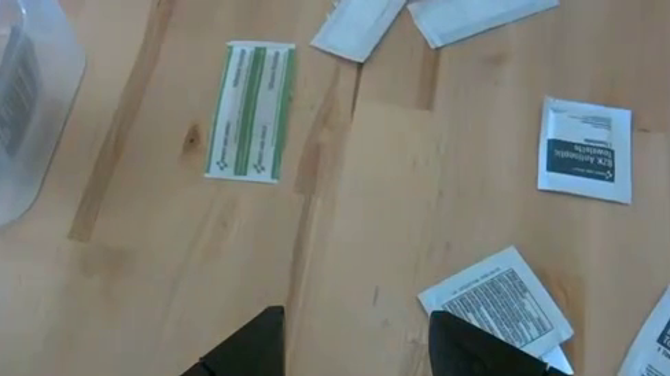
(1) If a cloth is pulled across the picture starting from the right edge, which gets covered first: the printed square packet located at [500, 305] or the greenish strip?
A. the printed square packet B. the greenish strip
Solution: A. the printed square packet
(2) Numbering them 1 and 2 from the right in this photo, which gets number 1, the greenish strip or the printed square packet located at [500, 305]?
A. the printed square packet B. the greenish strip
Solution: A. the printed square packet
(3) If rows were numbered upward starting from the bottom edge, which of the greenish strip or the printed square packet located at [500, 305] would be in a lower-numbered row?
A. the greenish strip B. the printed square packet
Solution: B. the printed square packet
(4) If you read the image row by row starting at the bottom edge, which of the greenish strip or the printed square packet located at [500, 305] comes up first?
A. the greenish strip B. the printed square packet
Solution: B. the printed square packet
